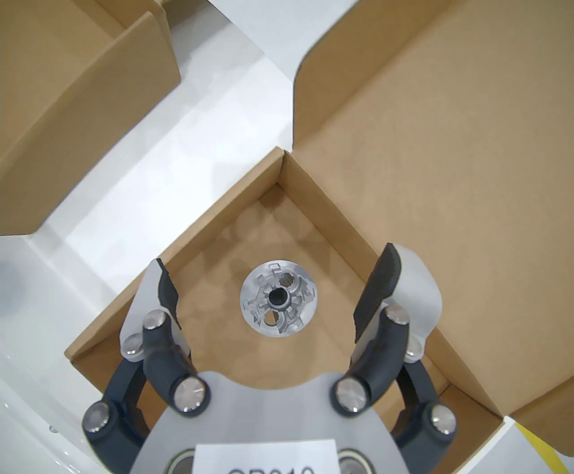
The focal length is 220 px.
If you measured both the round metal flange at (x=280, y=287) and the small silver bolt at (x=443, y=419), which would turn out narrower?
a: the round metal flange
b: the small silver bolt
b
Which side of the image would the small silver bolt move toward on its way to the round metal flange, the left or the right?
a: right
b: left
b
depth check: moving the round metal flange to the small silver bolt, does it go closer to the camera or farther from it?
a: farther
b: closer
b
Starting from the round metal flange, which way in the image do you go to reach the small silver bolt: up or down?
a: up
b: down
b
